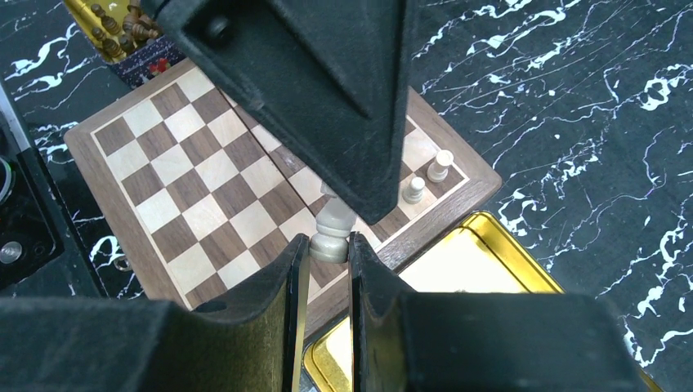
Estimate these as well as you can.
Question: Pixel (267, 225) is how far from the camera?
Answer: 0.290 m

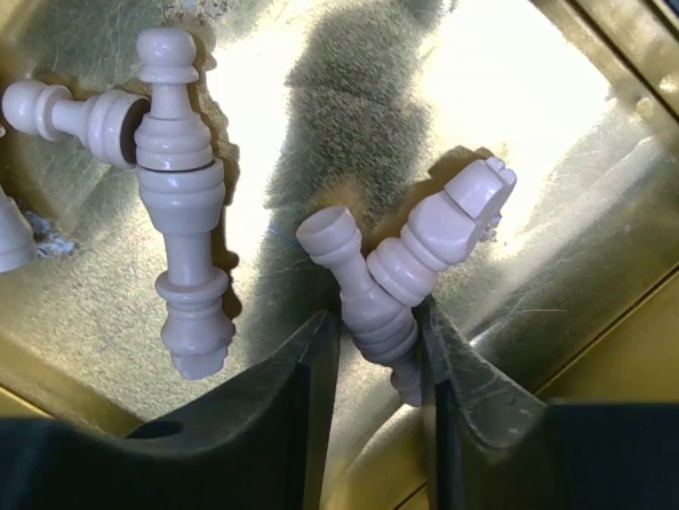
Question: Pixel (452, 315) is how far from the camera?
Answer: 0.151 m

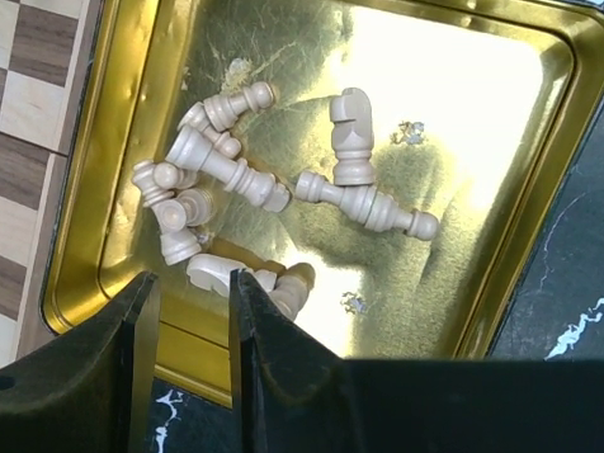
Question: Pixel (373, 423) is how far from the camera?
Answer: 0.034 m

